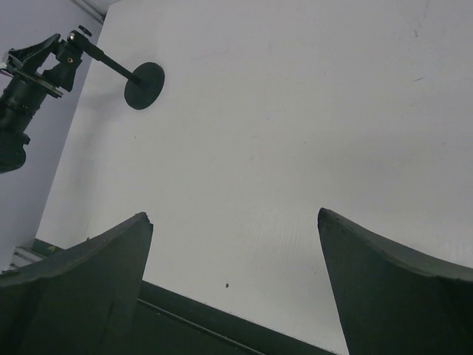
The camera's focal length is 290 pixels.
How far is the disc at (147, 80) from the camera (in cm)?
63.2
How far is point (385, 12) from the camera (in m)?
0.397
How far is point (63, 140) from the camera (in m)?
0.841
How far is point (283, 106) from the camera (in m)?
0.447
